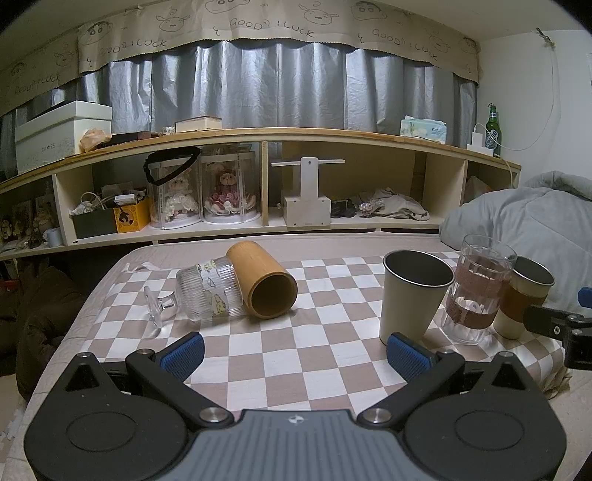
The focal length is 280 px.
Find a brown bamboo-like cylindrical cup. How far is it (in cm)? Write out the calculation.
Pixel: (270, 291)
Edge pixels: (239, 285), (284, 269)
Span in the image = sqrt((284 - 239)^2 + (285 - 269)^2) = 48 px
True span ≈ 6.2 cm
Distance from the camera = focal length * true span / span in the image = 280 * 6.2 / 48 = 36.2 cm
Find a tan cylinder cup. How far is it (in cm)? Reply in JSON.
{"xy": [403, 293], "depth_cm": 26.8}
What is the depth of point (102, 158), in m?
0.611
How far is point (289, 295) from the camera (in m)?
0.378
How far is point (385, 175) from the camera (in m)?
1.037
